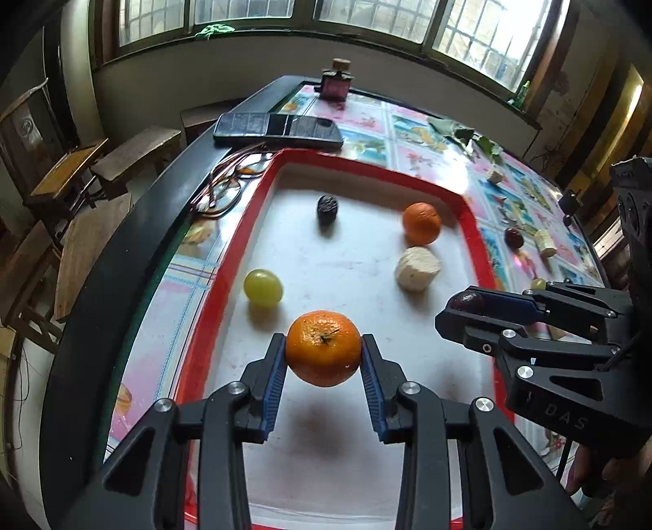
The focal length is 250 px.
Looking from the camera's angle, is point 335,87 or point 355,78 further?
point 355,78

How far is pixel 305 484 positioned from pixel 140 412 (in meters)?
0.110

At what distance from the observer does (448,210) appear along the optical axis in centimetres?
24.4

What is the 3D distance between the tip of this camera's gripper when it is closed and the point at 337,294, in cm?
5.1

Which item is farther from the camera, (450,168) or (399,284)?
(450,168)

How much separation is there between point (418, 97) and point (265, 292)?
1265mm

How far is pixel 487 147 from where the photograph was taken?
0.405 m

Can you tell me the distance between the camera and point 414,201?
0.242 m

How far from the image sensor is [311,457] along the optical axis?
0.116m

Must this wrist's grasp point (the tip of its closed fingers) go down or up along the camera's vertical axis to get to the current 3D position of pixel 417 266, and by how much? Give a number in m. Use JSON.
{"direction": "up", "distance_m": 0.041}

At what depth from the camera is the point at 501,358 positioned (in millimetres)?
86

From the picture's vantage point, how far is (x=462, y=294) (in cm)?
13.9

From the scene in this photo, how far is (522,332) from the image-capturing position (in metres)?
0.090

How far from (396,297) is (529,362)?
4.43 inches

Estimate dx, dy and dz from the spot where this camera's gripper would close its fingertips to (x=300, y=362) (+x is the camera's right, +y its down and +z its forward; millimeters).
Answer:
(-9, 1, -31)

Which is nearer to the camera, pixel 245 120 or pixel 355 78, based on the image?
pixel 245 120

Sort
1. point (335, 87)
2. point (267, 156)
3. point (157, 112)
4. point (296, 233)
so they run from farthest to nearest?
point (157, 112)
point (335, 87)
point (267, 156)
point (296, 233)

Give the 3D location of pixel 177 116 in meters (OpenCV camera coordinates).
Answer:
(-0.815, -0.889, 1.021)

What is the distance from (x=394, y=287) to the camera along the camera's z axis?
0.612 ft

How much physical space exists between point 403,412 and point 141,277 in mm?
186

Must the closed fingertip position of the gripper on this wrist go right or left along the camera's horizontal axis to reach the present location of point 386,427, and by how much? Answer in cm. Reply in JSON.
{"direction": "right", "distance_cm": 1.9}

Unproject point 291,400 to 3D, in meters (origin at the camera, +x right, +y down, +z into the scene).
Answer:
(-0.019, 0.072, 0.132)

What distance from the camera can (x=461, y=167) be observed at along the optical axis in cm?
34.1

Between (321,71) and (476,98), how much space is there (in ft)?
2.527

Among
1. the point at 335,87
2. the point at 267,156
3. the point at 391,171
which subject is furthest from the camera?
the point at 335,87

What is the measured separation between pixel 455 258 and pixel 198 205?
0.244 meters

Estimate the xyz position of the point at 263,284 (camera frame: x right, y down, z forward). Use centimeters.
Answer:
(-3.6, 0.5, 14.9)
